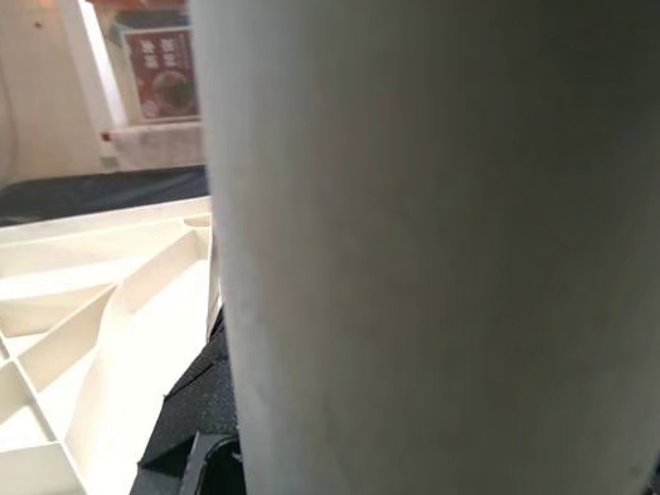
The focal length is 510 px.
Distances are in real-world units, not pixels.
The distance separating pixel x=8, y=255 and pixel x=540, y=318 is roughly 22 in.
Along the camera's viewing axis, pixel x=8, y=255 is 19 in out.
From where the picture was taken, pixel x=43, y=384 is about 13 in away.
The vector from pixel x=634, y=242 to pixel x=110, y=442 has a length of 12 in.
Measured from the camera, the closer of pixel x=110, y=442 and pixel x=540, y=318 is pixel x=540, y=318.
